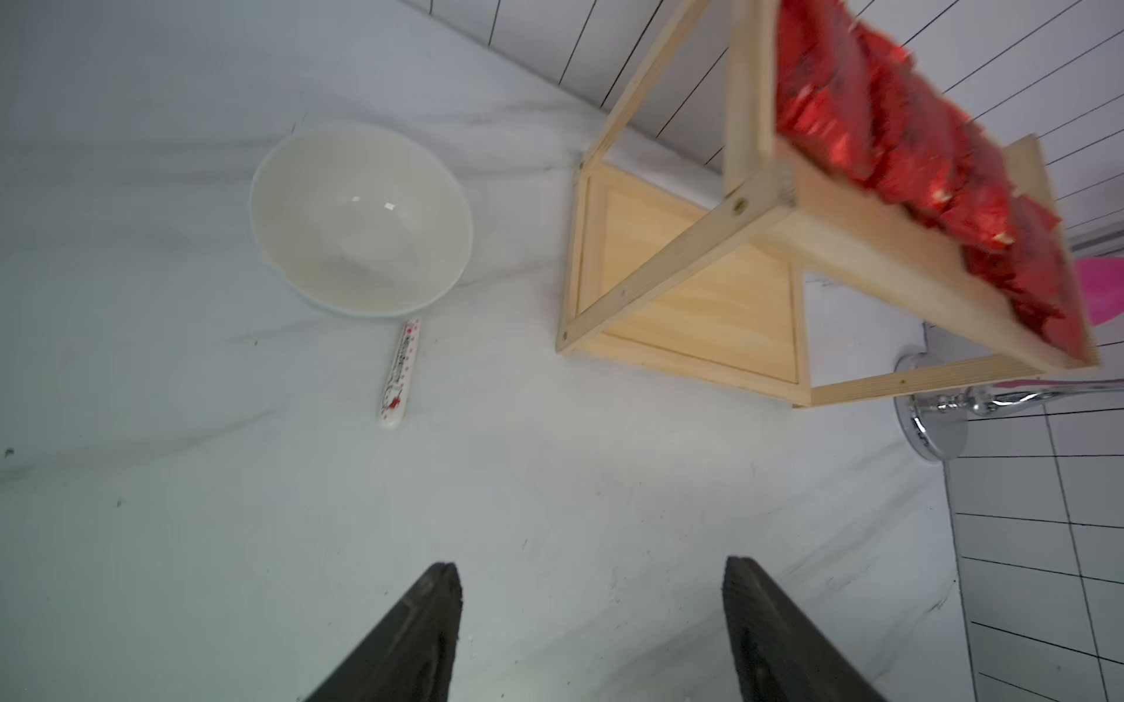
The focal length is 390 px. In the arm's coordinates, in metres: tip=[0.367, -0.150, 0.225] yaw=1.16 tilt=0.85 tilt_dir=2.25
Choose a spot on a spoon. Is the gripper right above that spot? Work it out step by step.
Spoon: at (400, 373)
Where the gripper would land: (442, 503)
Error right in the picture ~ -0.035 m
Error up in the picture ~ 0.083 m
Picture right, in the arm's axes = (cos(yaw), sin(yaw)) = (cos(1.16), sin(1.16)) = (0.399, 0.917)
Picture up, in the arm's axes = (-sin(yaw), cos(yaw)) = (-0.917, 0.399)
Move = error right * picture right + error up * picture up = -0.035 * (0.399, 0.917) + 0.083 * (-0.917, 0.399) = (-0.090, 0.001) m
Goal = tip + move = (0.367, -0.150) + (-0.090, 0.001) = (0.277, -0.149) m
Length of the move = sqrt((-0.090)**2 + 0.001**2) = 0.090 m
Lined up (within 0.02 m)? 0.090 >= 0.02, so no
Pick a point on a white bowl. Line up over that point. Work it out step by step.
White bowl: at (359, 218)
Where the gripper would land: (442, 503)
Error right in the picture ~ -0.074 m
Error up in the picture ~ 0.185 m
Picture right, in the arm's axes = (cos(yaw), sin(yaw)) = (cos(1.16), sin(1.16)) = (0.399, 0.917)
Picture up, in the arm's axes = (-sin(yaw), cos(yaw)) = (-0.917, 0.399)
Move = error right * picture right + error up * picture up = -0.074 * (0.399, 0.917) + 0.185 * (-0.917, 0.399) = (-0.199, 0.006) m
Goal = tip + move = (0.367, -0.150) + (-0.199, 0.006) = (0.168, -0.144) m
Length of the move = sqrt((-0.199)**2 + 0.006**2) = 0.199 m
Lined up before moving (within 0.02 m)? 0.199 >= 0.02, so no
